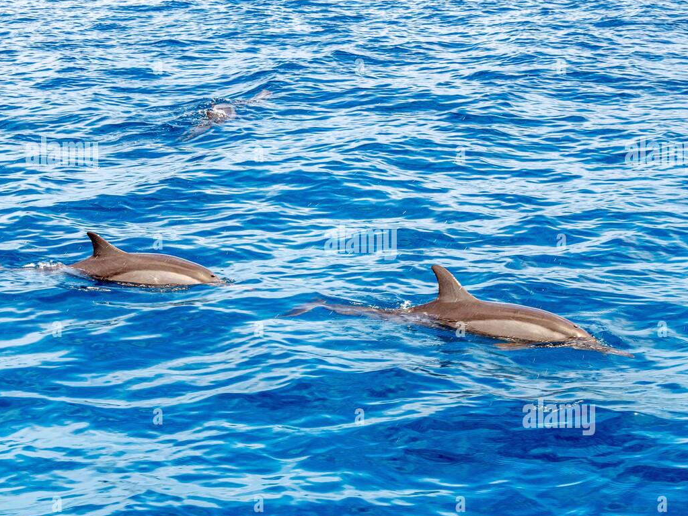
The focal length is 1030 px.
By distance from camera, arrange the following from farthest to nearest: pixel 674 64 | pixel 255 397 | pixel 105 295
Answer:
pixel 674 64 > pixel 105 295 > pixel 255 397

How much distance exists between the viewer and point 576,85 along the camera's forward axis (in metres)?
31.1

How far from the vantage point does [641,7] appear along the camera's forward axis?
137 ft

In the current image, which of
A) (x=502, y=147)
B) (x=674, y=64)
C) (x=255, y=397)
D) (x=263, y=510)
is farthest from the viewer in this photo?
(x=674, y=64)

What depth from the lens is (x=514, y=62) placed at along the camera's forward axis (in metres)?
34.1

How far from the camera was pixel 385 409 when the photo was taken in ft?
42.5

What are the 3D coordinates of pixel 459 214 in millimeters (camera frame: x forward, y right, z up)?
(20747, 2338, 883)

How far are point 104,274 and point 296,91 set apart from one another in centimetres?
1518

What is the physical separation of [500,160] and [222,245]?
830cm

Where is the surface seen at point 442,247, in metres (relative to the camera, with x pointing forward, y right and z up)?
(18.98, 1.83, 0.19)

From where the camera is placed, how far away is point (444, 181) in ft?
75.3

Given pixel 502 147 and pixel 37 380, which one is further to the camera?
pixel 502 147

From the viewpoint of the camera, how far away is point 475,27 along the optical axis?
39318 mm

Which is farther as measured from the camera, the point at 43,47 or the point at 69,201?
the point at 43,47

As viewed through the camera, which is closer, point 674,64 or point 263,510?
point 263,510

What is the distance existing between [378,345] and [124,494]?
4950mm

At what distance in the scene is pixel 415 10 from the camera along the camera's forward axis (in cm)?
4316

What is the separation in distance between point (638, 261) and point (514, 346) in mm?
4746

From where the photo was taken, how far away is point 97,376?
1395cm

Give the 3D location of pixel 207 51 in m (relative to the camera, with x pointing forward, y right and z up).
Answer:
(36.45, -4.81, 7.28)

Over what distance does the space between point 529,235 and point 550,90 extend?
12494 mm

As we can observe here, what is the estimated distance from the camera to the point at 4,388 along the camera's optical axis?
1354 cm

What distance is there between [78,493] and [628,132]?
18.9 metres
